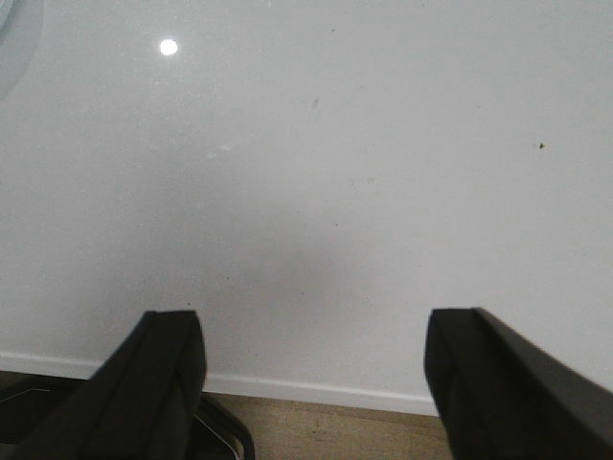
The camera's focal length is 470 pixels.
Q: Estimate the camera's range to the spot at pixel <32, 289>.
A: That's 26.5 cm.
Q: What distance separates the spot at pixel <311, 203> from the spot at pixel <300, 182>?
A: 1.5 cm
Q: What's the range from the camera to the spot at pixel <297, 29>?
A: Somewhere near 31.6 cm.
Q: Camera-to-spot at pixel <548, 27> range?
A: Roughly 33.3 cm.
